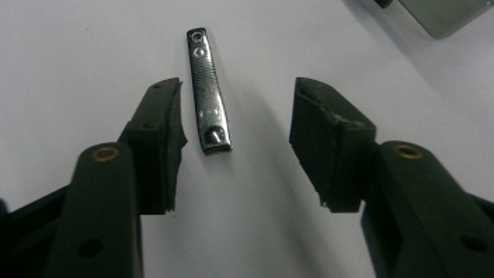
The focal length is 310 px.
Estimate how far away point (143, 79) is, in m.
0.138
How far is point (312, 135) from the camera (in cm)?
8.5
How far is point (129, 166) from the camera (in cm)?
6.8
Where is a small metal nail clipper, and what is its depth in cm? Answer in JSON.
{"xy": [208, 91], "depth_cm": 12.8}
